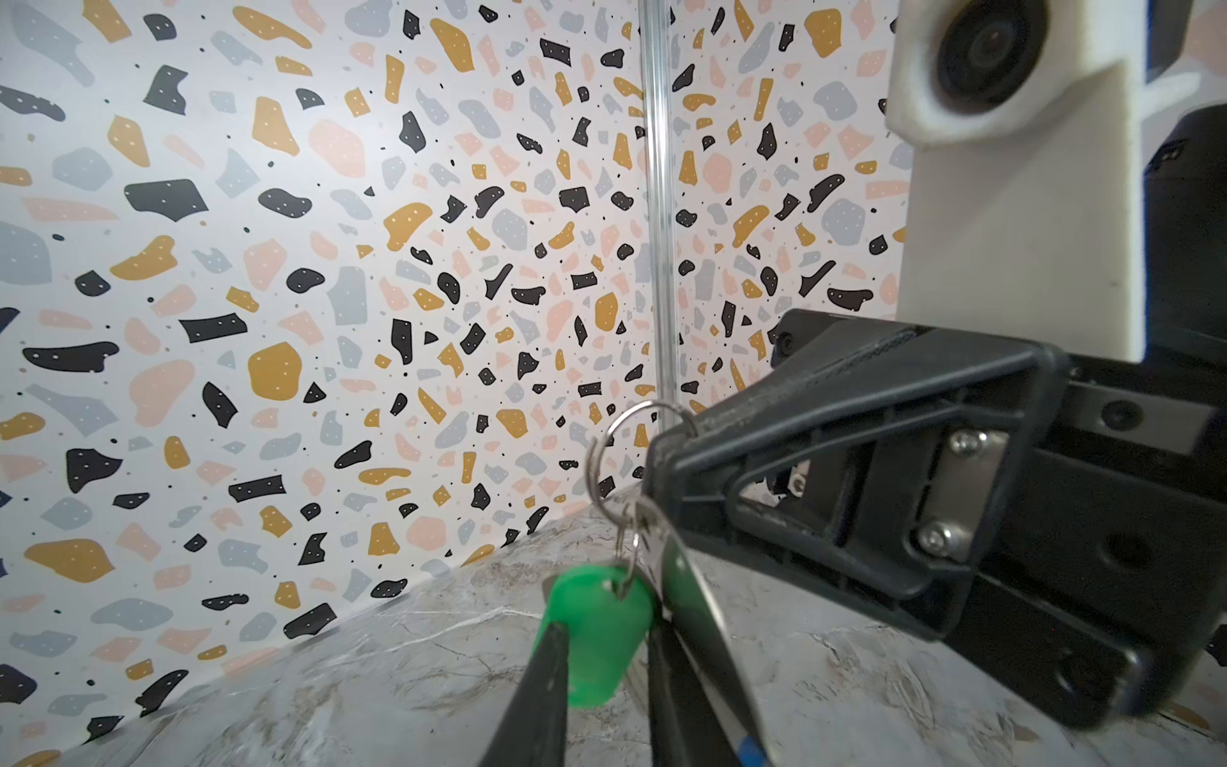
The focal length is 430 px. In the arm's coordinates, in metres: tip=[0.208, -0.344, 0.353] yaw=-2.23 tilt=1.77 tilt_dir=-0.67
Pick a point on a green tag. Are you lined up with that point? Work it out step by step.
Green tag: pixel (607, 624)
Spot straight below the gripper: (601, 652)
Error right in the image ≈ 0.002 m
Error up in the image ≈ -0.001 m
Image right, in the arm's axes = (cos(yaw), sin(yaw)) = (cos(-2.23), sin(-2.23)) = (-0.612, -0.790)
Image up, in the arm's axes = (-sin(yaw), cos(yaw)) = (0.790, -0.612)
Move = error right · image right + error up · image up = 0.002 · (-0.612, -0.790) + (-0.001) · (0.790, -0.612) = (-0.002, -0.001) m
New position = tip + move = (0.208, -0.344) + (-0.002, -0.001) = (0.206, -0.345) m
Distance to move = √((-0.002)² + (-0.001)²) = 0.002 m
Lined up (within 0.02 m)? 0.002 < 0.02, so yes
